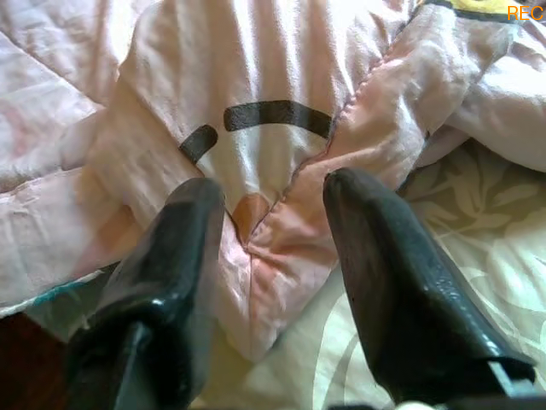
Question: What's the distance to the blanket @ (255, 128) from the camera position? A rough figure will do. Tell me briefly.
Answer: Roughly 160 mm from the viewpoint.

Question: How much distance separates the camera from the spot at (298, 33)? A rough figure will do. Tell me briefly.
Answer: About 157 mm from the camera.

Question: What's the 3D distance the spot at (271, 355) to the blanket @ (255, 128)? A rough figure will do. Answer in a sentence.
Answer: I get 121 mm.

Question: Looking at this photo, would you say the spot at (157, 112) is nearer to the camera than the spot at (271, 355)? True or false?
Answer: true

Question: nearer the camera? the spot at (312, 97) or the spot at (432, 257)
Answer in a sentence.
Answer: The spot at (432, 257) is nearer the lens.

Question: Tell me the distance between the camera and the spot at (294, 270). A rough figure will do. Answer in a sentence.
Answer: I'd say 169 mm.

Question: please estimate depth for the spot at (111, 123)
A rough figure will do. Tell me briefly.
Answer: Somewhere near 170 mm.

